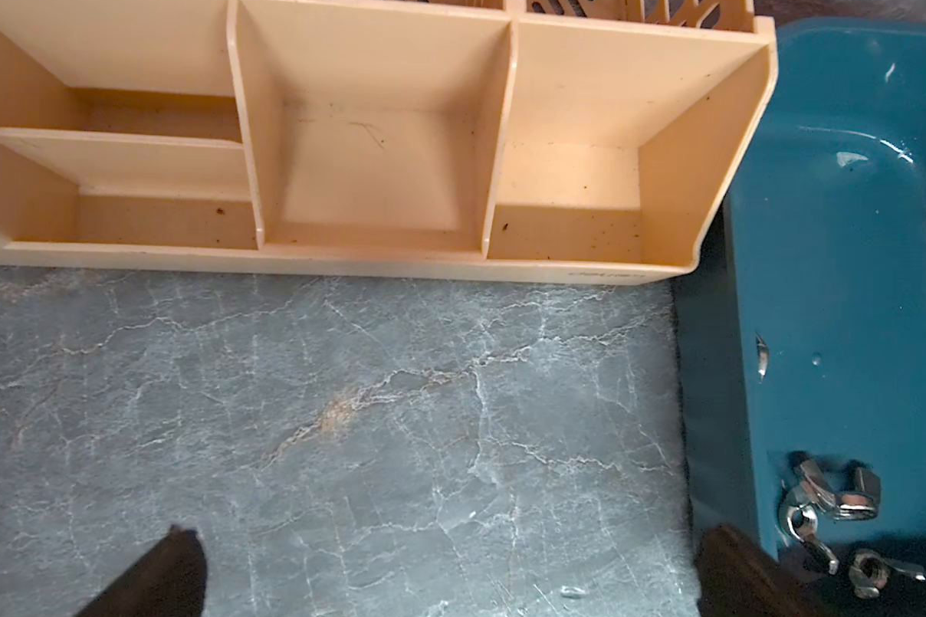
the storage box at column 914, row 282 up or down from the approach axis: down
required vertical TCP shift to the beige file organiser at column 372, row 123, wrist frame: up 4.0 cm
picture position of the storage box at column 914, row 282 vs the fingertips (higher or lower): higher
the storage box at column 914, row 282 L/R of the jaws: right
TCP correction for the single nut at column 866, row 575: right 18.6 cm; down 13.3 cm
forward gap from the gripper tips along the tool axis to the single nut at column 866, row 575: 8.3 cm
